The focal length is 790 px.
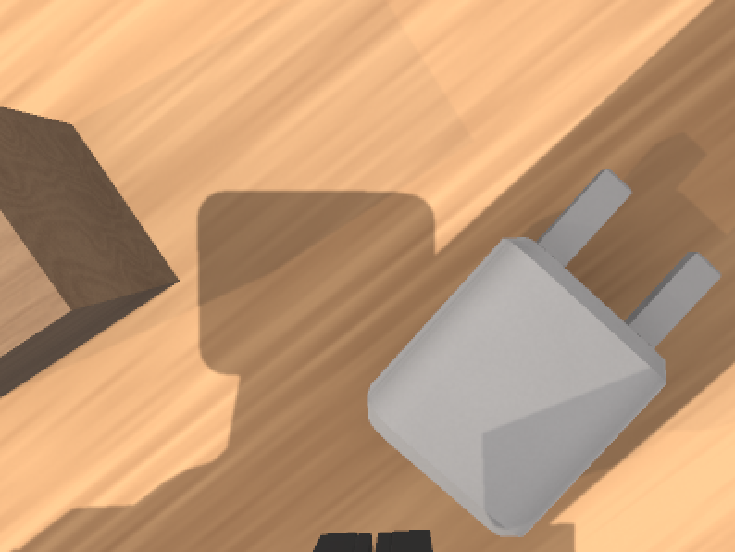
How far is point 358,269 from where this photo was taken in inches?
6.05

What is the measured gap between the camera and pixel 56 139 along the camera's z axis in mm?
143

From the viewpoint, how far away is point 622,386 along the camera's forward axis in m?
0.128

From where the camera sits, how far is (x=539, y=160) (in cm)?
14.9

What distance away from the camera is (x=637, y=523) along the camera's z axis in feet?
0.504

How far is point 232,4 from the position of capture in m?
0.152

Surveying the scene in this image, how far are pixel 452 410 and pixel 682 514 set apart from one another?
60mm

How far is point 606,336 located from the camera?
5.04 inches

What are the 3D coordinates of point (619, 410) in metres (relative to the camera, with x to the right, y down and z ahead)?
(0.042, 0.023, 0.129)

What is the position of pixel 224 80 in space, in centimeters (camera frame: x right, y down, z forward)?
(-2.7, -3.7, 15.3)

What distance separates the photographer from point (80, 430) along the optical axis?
160 mm
